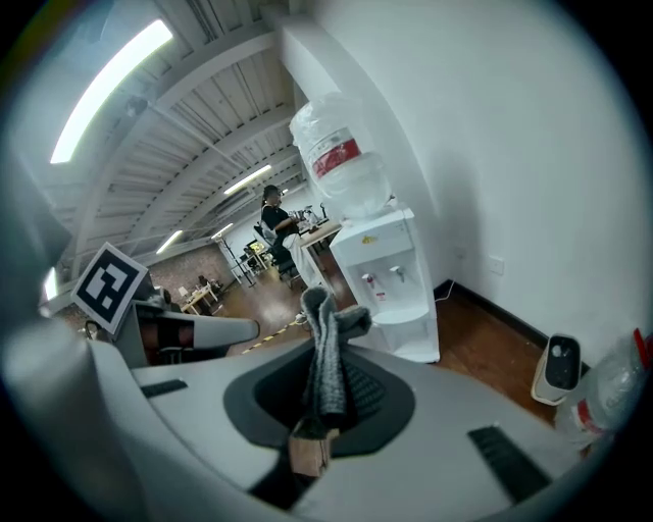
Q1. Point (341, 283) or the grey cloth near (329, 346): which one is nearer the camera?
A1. grey cloth near (329, 346)

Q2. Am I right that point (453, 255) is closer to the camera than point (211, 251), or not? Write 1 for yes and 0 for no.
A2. 1

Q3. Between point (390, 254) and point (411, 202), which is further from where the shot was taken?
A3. point (411, 202)

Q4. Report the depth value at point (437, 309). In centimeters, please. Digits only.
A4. 96.0

